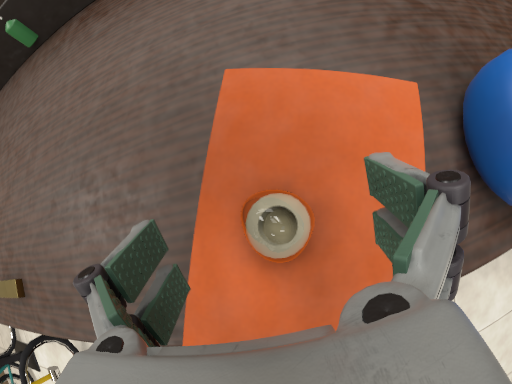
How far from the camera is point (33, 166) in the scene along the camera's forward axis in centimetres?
55.4

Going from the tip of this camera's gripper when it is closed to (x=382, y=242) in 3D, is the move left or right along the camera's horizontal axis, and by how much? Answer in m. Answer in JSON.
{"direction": "right", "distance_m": 0.059}

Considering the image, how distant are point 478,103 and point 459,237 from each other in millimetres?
378

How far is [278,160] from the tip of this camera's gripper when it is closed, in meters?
0.12

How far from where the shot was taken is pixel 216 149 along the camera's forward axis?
0.25 metres

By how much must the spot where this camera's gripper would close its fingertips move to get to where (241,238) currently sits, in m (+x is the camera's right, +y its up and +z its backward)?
(-0.019, -0.022, -0.100)

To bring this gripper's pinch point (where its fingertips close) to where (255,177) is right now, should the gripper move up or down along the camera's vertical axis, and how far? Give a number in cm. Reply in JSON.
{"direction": "up", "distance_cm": 3.5}

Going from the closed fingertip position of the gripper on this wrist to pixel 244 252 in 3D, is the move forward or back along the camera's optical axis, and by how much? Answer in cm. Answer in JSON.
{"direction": "forward", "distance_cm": 9.8}

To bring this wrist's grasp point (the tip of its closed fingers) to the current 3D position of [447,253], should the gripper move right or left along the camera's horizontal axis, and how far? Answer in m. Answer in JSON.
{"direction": "right", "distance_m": 0.039}

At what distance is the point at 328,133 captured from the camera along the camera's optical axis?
0.744 ft

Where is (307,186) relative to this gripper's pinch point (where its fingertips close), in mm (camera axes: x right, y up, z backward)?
(41, 26, -96)

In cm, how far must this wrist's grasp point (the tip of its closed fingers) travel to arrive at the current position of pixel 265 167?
11.6

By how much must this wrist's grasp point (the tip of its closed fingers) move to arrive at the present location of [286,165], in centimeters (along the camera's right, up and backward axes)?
(2.3, 4.6, -10.3)

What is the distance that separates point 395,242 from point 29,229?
84.9 cm

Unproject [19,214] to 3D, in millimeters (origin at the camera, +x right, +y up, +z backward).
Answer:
(-758, -72, -543)

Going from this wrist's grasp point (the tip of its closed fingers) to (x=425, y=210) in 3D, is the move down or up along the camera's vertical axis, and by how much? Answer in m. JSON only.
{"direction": "up", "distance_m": 0.016}

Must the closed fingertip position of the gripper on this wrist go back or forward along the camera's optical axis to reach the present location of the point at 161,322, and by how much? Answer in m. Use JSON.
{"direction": "back", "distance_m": 0.025}

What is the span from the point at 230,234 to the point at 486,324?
6.246 feet

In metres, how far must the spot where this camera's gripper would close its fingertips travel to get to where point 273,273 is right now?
0.10

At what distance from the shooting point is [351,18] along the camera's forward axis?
417 millimetres
